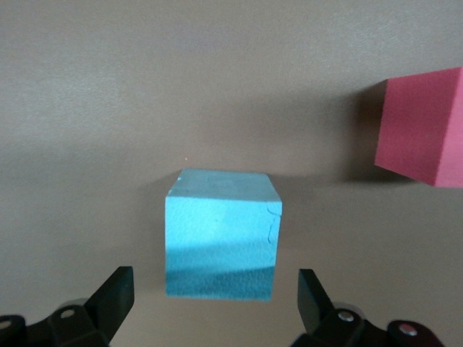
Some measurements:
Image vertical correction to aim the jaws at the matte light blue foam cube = up
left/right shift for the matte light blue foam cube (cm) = 0.6 right
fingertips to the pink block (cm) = 14.2
